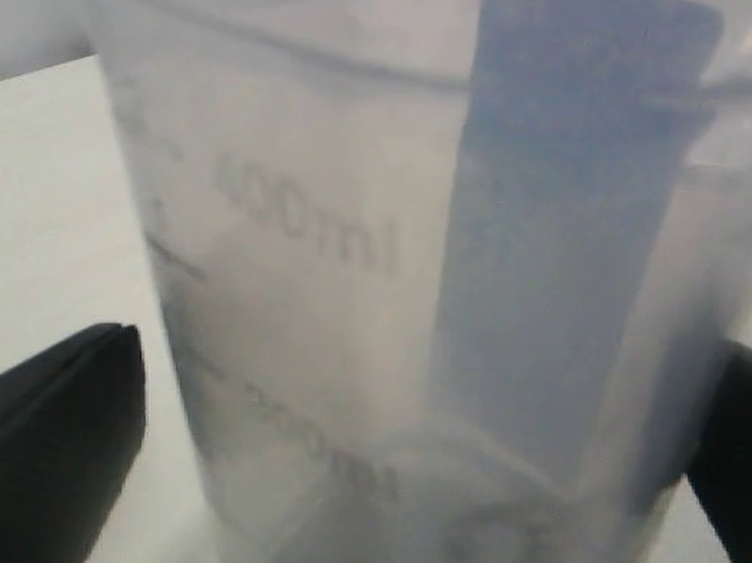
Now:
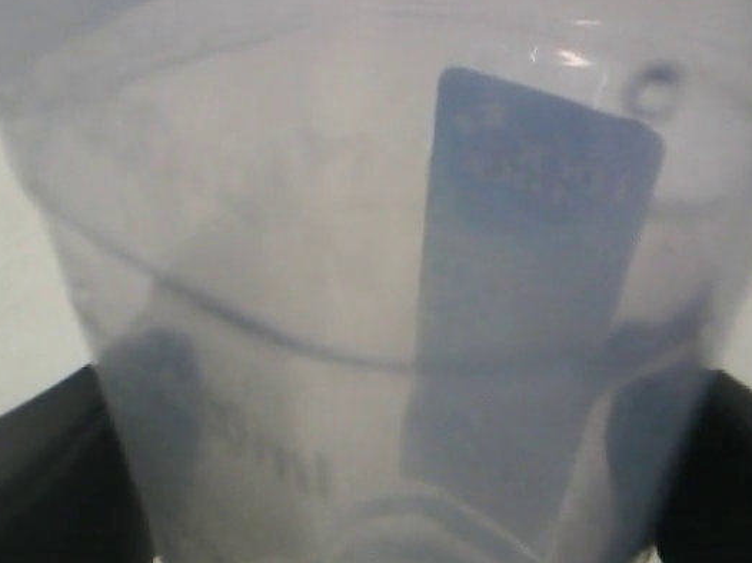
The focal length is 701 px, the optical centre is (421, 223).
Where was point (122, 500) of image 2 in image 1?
on the gripper
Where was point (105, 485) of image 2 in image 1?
on the gripper
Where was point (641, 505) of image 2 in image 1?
on the gripper
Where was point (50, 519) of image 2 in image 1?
on the gripper
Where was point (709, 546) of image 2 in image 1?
on the gripper
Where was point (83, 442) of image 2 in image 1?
on the gripper
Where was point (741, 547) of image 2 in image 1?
on the gripper
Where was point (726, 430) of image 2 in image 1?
on the gripper
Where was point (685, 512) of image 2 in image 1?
on the gripper
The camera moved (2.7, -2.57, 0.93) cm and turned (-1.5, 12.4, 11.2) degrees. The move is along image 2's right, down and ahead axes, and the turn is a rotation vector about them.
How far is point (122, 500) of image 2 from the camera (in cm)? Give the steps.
In image 1: it moves with the camera, so can't triangulate
Estimated depth ≈ 9.1 cm
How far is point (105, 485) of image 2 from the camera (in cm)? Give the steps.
In image 1: it moves with the camera, so can't triangulate
Estimated depth ≈ 8.5 cm
